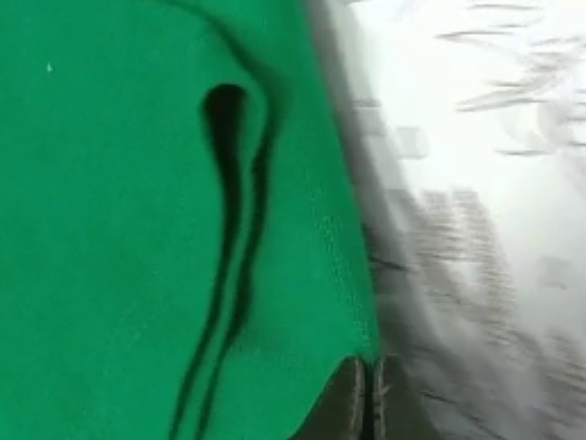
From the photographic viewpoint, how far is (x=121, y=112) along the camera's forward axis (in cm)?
21.1

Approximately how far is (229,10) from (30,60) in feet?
0.254

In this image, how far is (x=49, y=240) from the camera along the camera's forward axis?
240 mm

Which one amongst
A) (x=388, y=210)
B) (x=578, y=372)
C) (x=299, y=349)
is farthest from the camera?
(x=299, y=349)

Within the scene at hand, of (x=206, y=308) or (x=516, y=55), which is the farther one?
(x=206, y=308)

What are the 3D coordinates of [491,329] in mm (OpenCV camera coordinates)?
(33, 18, 148)

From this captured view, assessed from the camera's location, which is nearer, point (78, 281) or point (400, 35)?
point (400, 35)

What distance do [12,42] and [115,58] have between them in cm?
4.3

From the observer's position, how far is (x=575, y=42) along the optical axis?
135 millimetres

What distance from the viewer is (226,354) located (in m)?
0.199

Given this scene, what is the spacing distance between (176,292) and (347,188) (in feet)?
0.195

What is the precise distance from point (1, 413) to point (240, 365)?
0.344 ft

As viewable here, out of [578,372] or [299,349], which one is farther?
[299,349]

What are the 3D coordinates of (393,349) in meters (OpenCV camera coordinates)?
(0.018, 0.024, 0.161)

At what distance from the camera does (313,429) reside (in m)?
0.108

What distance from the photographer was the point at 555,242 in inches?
5.48

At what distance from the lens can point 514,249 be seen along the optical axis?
0.144 meters

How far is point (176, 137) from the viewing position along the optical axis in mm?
194

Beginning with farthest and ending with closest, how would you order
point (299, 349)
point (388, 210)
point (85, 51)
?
1. point (85, 51)
2. point (299, 349)
3. point (388, 210)

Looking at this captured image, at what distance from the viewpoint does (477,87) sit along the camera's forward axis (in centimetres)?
14.7

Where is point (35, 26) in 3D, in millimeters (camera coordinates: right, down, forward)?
(-64, -49, 235)

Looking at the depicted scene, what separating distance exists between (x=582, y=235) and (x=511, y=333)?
0.068 ft
